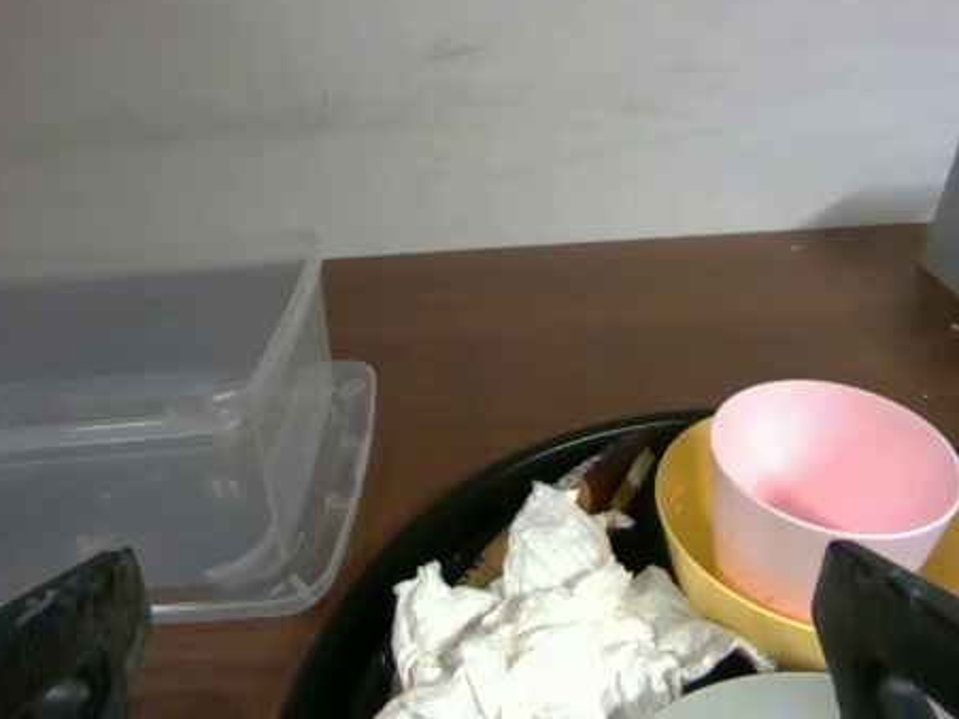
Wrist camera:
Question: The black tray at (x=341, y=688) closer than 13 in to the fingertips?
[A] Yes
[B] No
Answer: [A]

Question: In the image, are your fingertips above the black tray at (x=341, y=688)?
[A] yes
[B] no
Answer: [A]

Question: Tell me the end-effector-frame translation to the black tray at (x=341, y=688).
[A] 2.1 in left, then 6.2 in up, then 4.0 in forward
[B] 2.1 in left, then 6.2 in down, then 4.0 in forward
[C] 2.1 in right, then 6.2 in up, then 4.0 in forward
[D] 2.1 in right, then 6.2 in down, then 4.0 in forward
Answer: [B]

